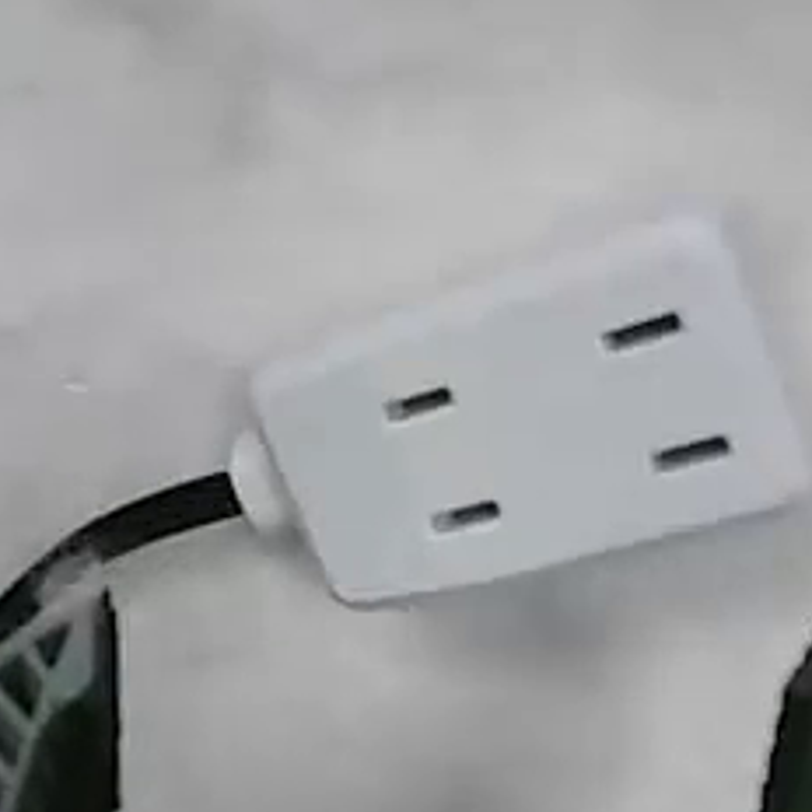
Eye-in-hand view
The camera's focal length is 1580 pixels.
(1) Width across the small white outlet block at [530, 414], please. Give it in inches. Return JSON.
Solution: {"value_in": 1.0}
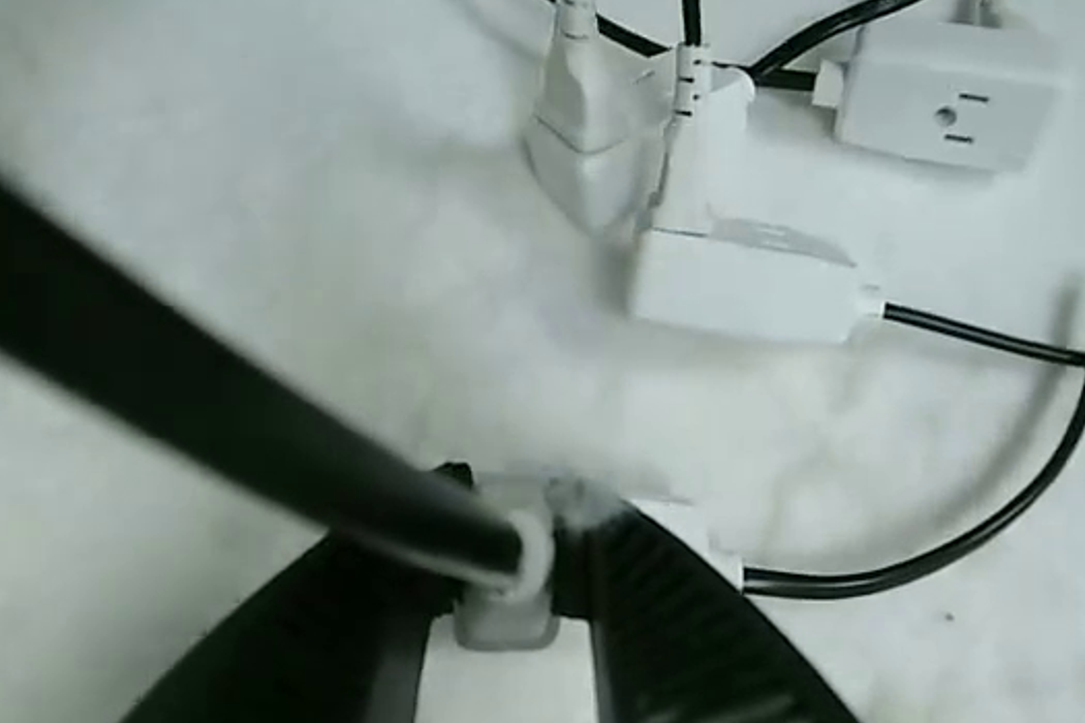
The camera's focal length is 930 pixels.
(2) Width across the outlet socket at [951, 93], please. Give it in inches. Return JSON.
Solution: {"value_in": 1.3}
